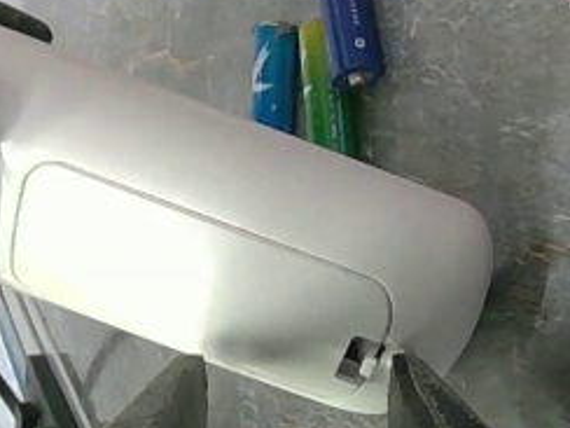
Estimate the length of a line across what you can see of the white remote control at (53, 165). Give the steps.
Actual size: about 3.8 cm
Endpoints: (9, 285), (90, 68)
Apparent size = sqrt((90 - 9)^2 + (285 - 68)^2) = 232 px
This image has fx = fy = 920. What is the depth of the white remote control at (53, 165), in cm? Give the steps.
Depth = focal length * actual size / apparent size = 920 * 3.8 / 232 = 15.1 cm
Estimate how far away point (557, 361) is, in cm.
14.2
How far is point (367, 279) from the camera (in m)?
0.14
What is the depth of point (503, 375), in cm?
15.4
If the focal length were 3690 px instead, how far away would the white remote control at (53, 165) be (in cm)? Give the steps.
Depth = focal length * actual size / apparent size = 3690 * 3.8 / 232 = 60.4 cm
